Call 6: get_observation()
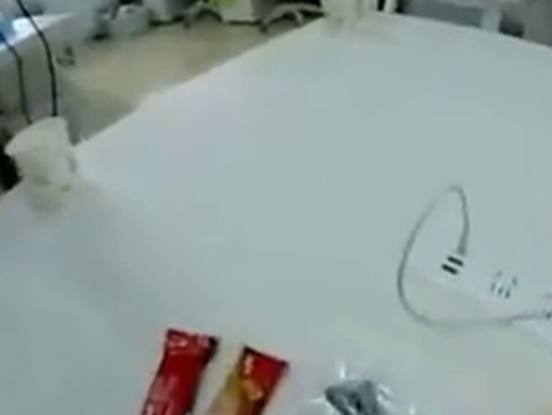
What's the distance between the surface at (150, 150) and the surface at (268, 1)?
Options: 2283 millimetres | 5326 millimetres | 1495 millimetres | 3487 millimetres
3487 millimetres

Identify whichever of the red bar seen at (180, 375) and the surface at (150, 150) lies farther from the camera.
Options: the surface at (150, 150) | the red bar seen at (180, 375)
the surface at (150, 150)

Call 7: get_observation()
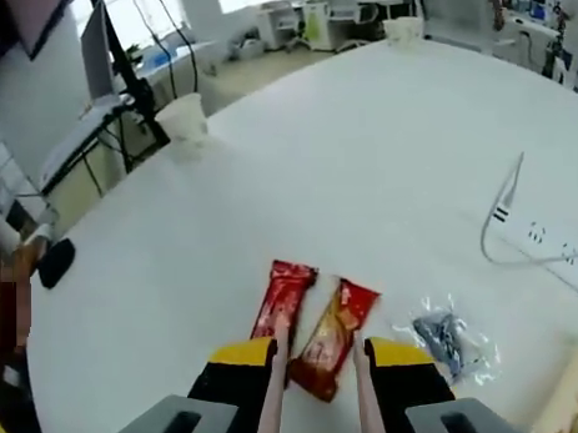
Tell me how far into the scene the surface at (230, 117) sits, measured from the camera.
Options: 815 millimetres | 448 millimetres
448 millimetres

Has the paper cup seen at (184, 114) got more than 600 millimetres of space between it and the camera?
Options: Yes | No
No

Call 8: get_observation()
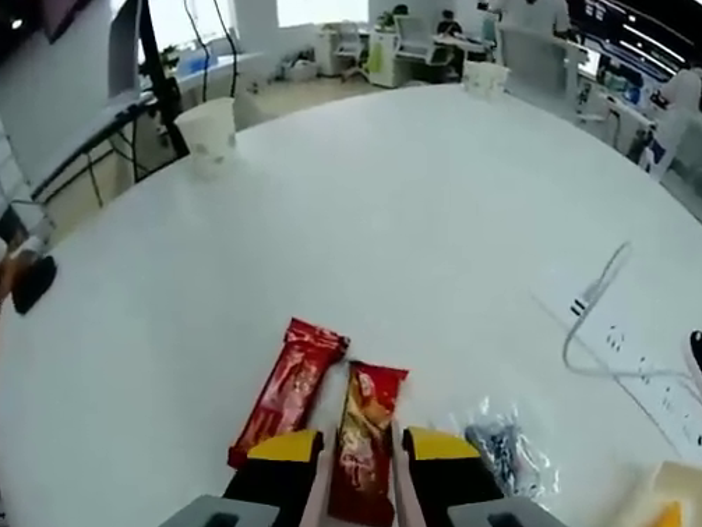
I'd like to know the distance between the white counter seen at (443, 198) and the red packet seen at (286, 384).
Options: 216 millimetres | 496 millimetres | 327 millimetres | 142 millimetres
216 millimetres

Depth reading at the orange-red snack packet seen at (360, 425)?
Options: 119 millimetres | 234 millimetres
119 millimetres

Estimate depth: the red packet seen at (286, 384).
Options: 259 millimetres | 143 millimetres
143 millimetres

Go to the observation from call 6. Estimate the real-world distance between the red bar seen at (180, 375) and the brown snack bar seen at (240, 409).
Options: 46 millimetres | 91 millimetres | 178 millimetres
46 millimetres

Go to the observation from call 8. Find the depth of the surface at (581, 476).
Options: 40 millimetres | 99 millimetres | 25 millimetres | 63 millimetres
99 millimetres

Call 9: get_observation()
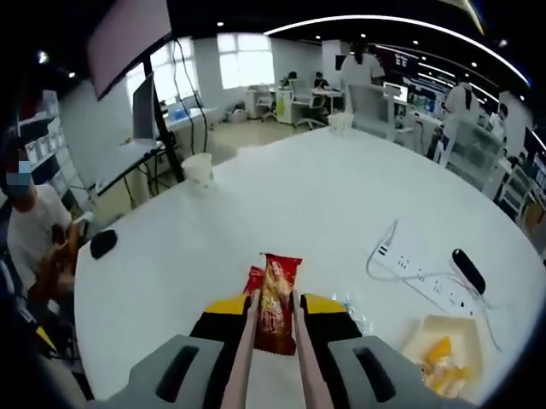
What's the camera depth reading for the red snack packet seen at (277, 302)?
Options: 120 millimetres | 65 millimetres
120 millimetres

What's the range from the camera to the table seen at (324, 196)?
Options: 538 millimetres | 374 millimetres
374 millimetres

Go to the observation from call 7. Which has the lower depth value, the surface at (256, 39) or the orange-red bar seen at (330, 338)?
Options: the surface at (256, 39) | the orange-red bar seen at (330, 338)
the orange-red bar seen at (330, 338)

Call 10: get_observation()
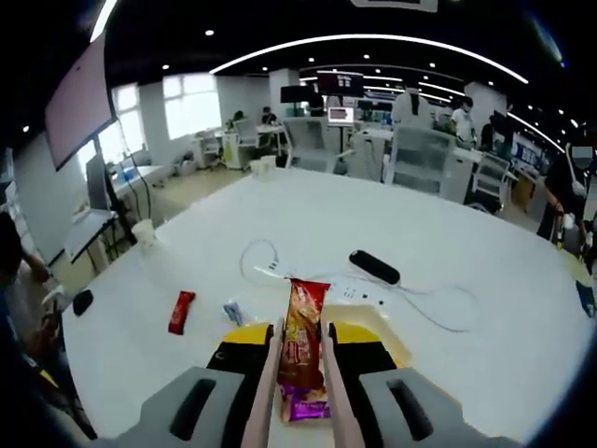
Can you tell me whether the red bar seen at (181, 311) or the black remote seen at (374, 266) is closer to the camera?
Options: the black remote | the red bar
the red bar

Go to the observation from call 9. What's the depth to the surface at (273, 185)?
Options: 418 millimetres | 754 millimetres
418 millimetres

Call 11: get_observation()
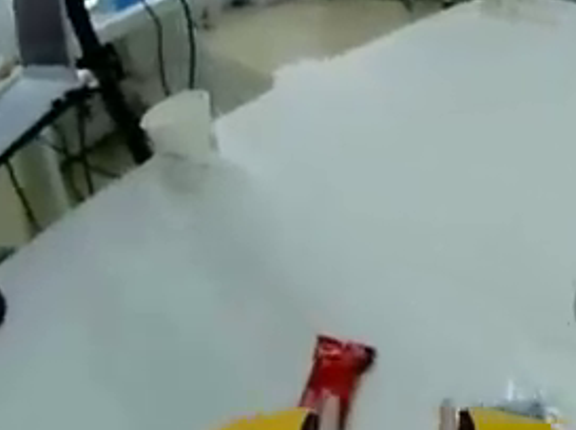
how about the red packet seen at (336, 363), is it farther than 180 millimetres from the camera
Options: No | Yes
Yes

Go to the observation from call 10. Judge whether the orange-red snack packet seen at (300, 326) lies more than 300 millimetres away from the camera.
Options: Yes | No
No

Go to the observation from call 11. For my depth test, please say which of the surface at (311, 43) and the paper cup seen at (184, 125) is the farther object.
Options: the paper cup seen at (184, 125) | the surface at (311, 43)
the surface at (311, 43)

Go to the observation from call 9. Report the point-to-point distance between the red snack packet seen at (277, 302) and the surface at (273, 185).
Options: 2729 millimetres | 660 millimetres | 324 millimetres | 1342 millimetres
324 millimetres

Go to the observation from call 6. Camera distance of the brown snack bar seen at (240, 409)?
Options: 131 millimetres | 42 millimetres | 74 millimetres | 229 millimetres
229 millimetres

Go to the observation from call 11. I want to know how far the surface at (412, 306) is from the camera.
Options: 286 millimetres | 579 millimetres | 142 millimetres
286 millimetres

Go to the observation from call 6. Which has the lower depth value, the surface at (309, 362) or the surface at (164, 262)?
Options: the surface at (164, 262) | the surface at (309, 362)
the surface at (309, 362)

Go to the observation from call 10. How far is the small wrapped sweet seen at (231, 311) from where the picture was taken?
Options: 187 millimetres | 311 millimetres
311 millimetres

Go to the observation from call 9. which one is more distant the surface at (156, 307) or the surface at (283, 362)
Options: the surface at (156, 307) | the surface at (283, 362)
the surface at (156, 307)

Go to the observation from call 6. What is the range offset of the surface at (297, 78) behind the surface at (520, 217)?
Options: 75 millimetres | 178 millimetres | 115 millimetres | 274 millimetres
274 millimetres

